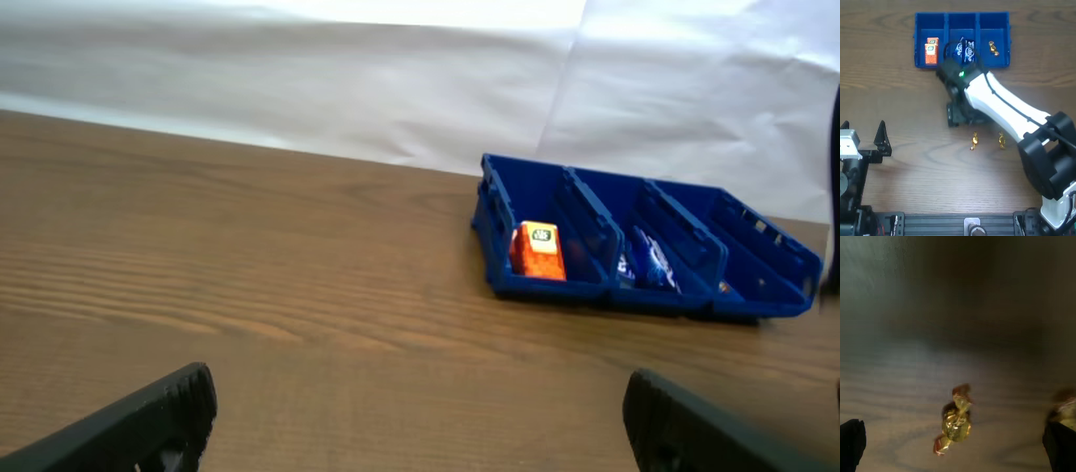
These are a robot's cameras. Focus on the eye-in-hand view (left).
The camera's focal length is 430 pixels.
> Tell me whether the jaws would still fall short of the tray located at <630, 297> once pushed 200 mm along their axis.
Yes.
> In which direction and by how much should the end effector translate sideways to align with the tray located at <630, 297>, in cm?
18.1 cm right, approximately.
